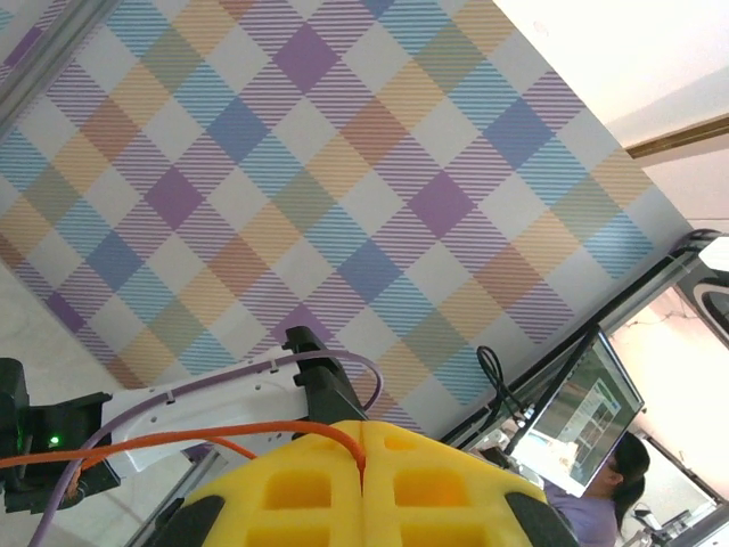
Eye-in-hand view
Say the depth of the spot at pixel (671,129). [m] 1.718 metres.
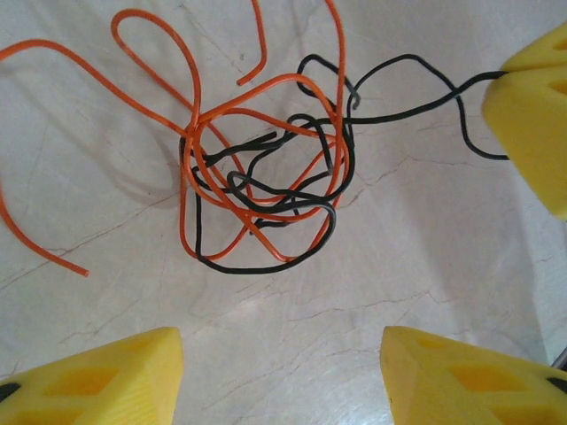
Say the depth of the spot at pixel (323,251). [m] 0.167 metres.
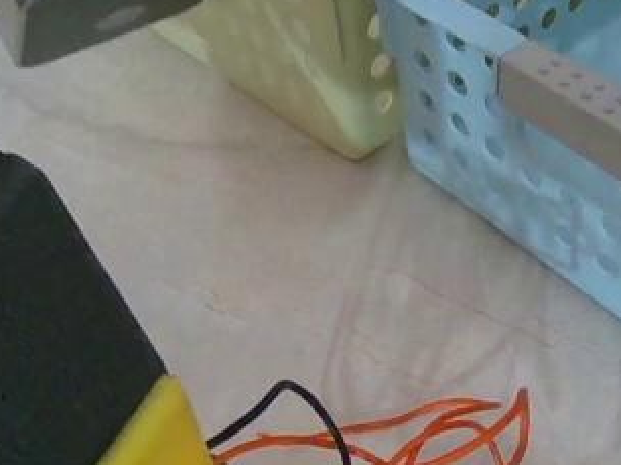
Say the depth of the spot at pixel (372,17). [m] 0.249 metres.
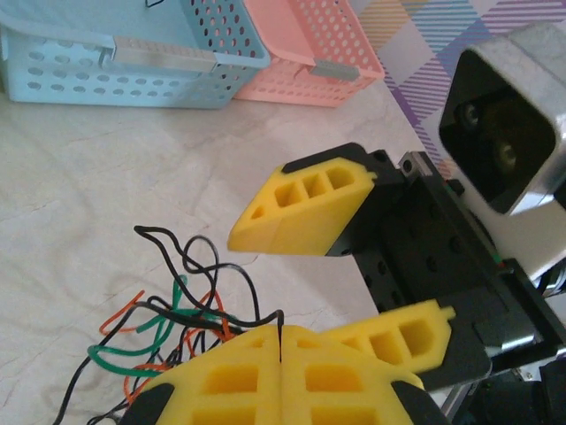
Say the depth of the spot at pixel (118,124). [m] 0.302 metres.
